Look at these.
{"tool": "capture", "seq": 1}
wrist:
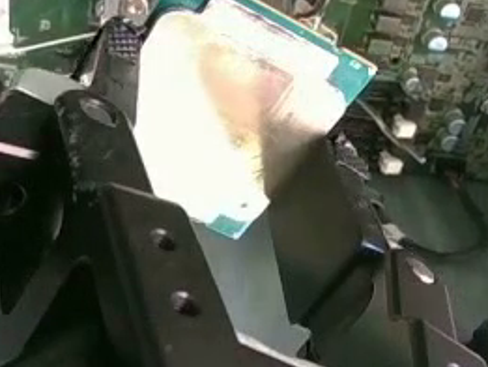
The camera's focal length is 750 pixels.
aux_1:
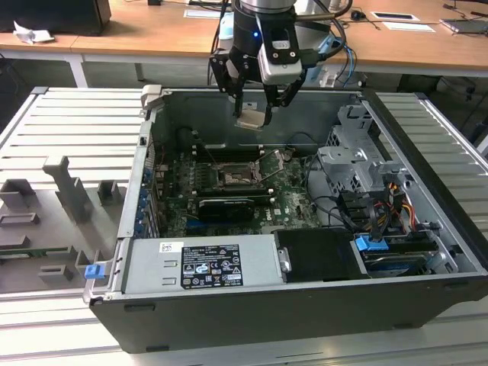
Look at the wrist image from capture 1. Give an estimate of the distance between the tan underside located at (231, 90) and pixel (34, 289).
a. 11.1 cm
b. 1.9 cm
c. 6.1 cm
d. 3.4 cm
c
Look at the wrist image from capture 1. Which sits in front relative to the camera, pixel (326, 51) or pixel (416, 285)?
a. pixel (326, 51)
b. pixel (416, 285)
b
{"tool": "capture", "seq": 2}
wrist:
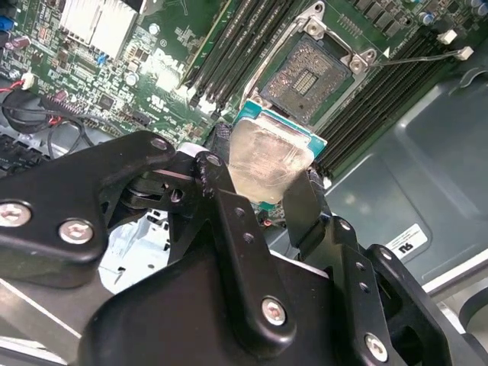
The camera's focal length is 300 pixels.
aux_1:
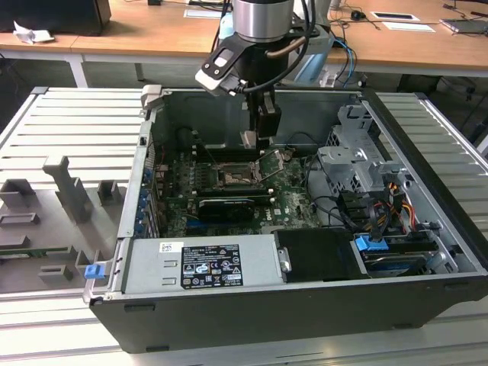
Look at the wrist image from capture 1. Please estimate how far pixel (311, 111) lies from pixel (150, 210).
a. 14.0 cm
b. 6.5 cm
b
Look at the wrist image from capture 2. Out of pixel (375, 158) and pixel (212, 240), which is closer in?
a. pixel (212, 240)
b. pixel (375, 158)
a
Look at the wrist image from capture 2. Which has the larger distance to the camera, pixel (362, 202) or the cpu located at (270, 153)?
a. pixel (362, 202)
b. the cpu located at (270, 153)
a
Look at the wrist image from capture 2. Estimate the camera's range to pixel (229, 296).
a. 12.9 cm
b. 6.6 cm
b
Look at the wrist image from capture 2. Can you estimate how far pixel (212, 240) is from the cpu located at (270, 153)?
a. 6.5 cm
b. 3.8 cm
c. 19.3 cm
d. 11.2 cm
a
